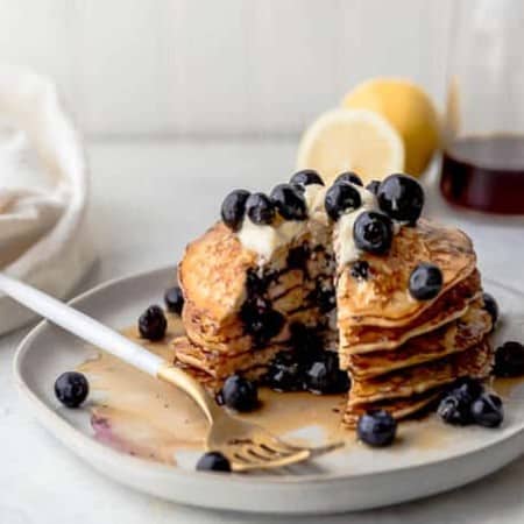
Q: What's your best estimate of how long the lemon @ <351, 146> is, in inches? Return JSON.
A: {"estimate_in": 2.1}
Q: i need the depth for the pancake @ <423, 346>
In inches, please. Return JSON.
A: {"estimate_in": 31.5}
